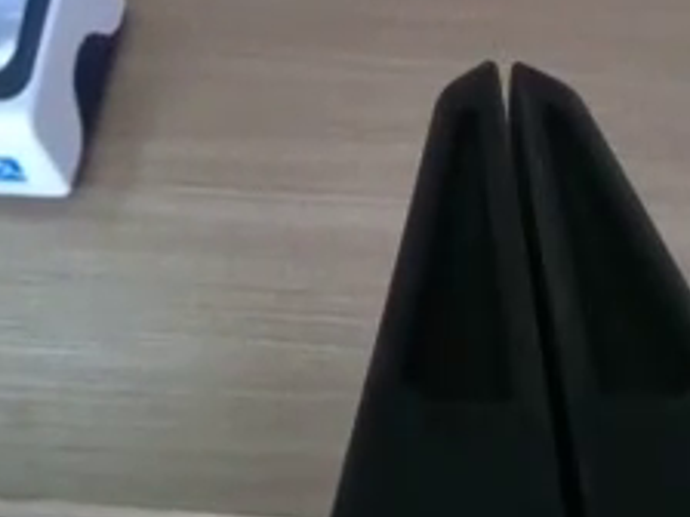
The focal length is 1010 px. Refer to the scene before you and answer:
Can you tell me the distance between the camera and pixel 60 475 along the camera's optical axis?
0.383m

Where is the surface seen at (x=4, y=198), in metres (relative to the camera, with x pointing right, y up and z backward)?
(-0.143, 0.026, -0.436)

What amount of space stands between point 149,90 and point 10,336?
0.401 feet

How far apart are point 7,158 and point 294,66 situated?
0.418 feet

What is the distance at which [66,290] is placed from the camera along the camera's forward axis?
0.414m

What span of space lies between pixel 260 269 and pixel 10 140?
0.364 ft

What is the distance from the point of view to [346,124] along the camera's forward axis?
43.5 cm

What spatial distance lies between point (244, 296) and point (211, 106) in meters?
0.093

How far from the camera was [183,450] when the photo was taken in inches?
15.06

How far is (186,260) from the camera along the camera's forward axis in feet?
1.362

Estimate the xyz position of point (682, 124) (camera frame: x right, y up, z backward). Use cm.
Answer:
(14.5, 5.7, -42.0)

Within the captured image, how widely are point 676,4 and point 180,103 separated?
0.230 m

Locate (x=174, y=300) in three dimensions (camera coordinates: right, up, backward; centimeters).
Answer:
(-6.7, -1.5, -40.8)

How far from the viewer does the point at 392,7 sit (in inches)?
18.13

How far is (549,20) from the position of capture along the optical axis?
0.450 metres

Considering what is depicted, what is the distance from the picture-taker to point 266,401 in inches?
15.24

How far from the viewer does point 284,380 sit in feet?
1.279

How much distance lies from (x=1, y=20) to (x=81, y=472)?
0.183 metres
